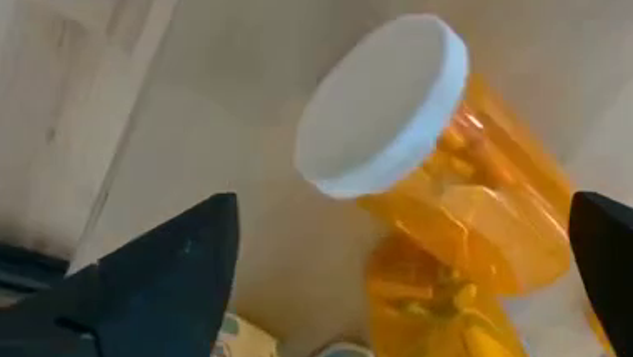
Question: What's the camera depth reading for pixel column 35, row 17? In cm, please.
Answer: 27.4

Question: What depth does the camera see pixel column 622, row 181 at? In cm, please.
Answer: 17.5

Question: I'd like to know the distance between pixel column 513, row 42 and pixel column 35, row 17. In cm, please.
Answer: 23.6

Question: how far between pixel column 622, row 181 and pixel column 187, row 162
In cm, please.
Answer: 14.0

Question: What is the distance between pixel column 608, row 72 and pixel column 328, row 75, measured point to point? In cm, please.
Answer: 8.3

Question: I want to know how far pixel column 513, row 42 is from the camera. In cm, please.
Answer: 14.4

